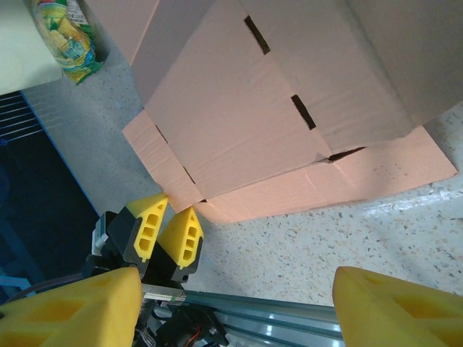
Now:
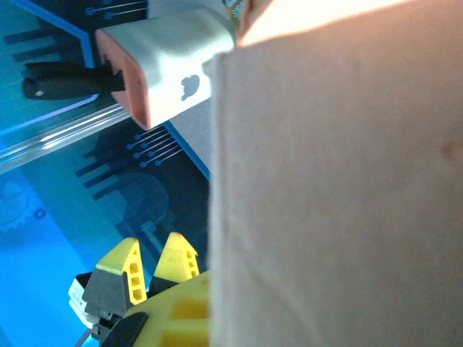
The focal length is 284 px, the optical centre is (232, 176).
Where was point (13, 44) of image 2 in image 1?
out of view
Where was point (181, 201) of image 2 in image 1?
[27, 192]
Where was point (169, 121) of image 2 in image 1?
[26, 94]
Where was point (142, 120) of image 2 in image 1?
out of view
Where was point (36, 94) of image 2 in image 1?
out of view
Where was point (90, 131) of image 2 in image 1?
out of view
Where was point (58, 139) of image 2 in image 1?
out of view
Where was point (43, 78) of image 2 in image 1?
out of view
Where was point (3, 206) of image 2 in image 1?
out of view
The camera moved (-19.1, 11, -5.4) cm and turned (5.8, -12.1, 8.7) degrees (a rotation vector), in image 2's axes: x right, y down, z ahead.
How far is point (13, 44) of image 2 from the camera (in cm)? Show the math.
In image 1: out of view, so can't triangulate
Depth ≈ 55.1 cm
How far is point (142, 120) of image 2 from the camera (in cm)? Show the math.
In image 1: out of view, so can't triangulate
Depth ≈ 48.0 cm
